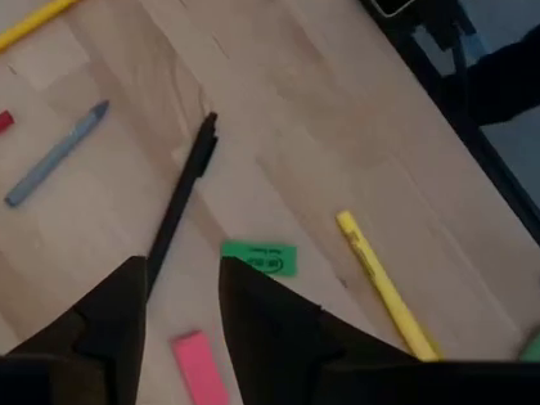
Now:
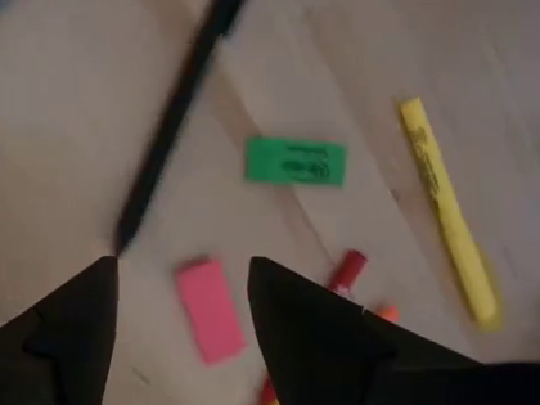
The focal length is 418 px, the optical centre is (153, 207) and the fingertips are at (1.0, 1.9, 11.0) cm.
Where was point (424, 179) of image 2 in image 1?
[365, 269]
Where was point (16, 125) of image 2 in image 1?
[63, 241]
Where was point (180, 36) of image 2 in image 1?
[170, 180]
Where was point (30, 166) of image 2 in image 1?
[72, 268]
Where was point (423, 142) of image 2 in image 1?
[356, 241]
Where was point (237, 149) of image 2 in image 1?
[214, 251]
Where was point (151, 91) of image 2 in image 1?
[151, 215]
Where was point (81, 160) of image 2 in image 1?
[105, 262]
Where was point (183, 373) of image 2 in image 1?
out of view
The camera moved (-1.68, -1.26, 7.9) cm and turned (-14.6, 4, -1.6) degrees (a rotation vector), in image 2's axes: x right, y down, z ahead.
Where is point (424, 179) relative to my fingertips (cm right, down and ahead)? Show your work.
Same point in image 1: (365, 269)
Lens distortion: small
With the camera's turn undone = (365, 269) rotated by (14.6, -4, 1.6) degrees = (328, 167)
Shift in x = 328 - 424 = -96 px
Pixels from centre = 328 - 153 = 175 px
Depth = (focal length · move right - pixels from centre · move ahead) / shift = (418 · (-1.68) - 175 · 7.9) / (-96) = (-702.24 - 1382.5) / (-96) = -2084.74 / (-96) = 21.7 cm
Right of the camera ≈ 14.3 cm
Down from the camera ≈ -1.5 cm
Offset = (right, down, depth) - fingertips = (14.3, -1.5, 21.7) - (1.0, 1.9, 11.0) = (13.3, -3.4, 10.7) cm
Would the fingertips close on that exact spot? no
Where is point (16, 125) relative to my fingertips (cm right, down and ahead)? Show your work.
Same point in image 1: (63, 241)
Lens distortion: small, but the parallax is too slight for a reliable depth
Depth ≈ 16.1 cm
Right of the camera = (x - centre x) · depth / focal length = (16 - 153) · 16.1 / 418 = -5.3 cm
Down from the camera = (y - centre y) · depth / focal length = (125 - 207) · 16.1 / 418 = -3.2 cm
Offset = (right, down, depth) - fingertips = (-5.3, -3.2, 16.1) - (1.0, 1.9, 11.0) = (-6.3, -5.1, 5.1) cm
Would the fingertips close on that exact spot? no
